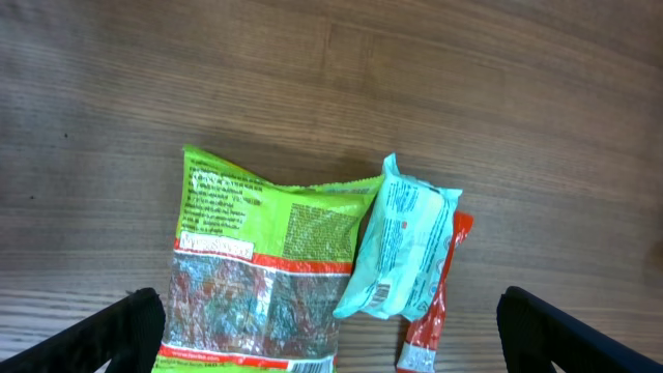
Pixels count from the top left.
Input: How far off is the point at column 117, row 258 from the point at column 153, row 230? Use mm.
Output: 30 mm.
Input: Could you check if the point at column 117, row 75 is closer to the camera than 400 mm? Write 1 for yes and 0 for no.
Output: 1
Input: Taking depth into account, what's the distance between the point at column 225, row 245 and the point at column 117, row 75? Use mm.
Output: 137 mm.
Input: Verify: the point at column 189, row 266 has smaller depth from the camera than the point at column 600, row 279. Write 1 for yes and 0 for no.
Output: 1
